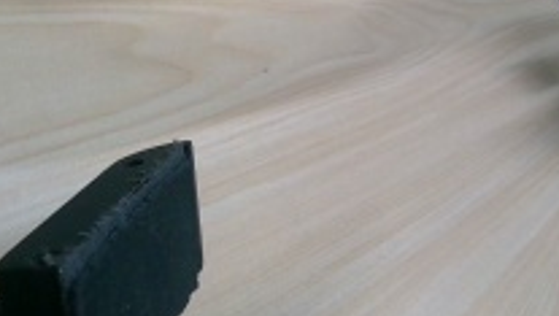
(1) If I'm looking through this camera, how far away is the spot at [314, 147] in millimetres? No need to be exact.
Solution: 236
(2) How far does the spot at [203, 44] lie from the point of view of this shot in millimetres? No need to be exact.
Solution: 235
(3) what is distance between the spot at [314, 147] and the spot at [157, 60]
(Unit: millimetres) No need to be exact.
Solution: 67
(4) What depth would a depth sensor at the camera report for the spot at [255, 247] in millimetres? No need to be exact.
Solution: 196
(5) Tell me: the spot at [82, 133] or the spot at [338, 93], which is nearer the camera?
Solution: spot at [82, 133]
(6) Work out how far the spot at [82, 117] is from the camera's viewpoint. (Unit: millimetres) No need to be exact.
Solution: 190
